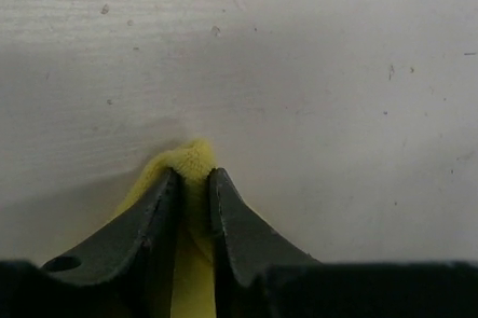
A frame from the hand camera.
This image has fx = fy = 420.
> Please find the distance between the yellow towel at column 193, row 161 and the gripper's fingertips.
0.2 inches
